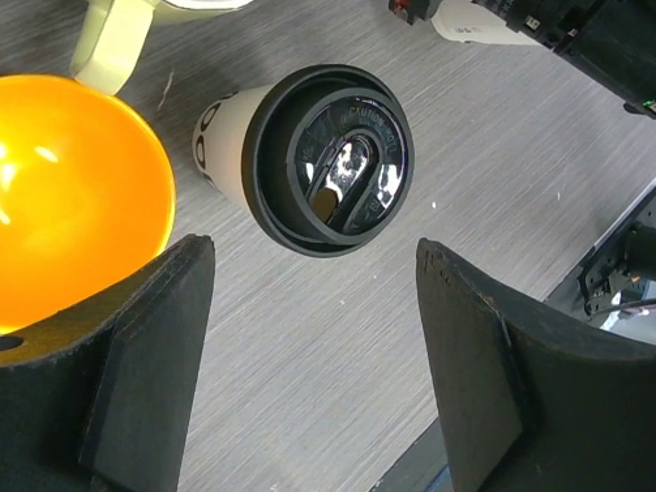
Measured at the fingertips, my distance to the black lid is 7.8 cm.
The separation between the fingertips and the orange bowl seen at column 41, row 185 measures 16.6 cm.
